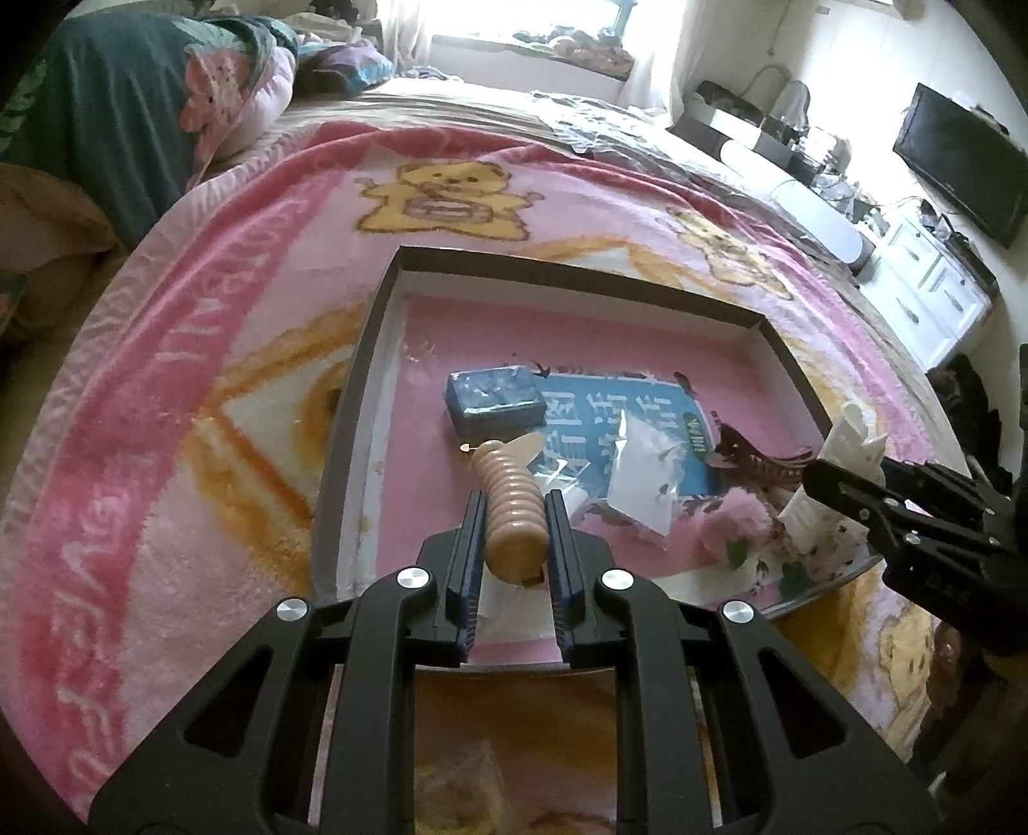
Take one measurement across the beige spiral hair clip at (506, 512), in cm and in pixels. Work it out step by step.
Physical size ≈ 1.6 cm
Edges: (486, 515), (543, 507)
Size in the image = √((543 − 486)² + (515 − 507)²) = 58 px
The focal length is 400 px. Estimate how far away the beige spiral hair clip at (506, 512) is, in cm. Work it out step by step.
Depth = focal length × physical size / size in the image = 400 × 1.6 / 58 = 11.0 cm
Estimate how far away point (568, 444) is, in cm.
20.2
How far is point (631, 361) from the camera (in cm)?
25.8
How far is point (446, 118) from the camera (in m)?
0.65
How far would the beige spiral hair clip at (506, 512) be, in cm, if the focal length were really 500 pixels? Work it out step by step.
Depth = focal length × physical size / size in the image = 500 × 1.6 / 58 = 13.8 cm
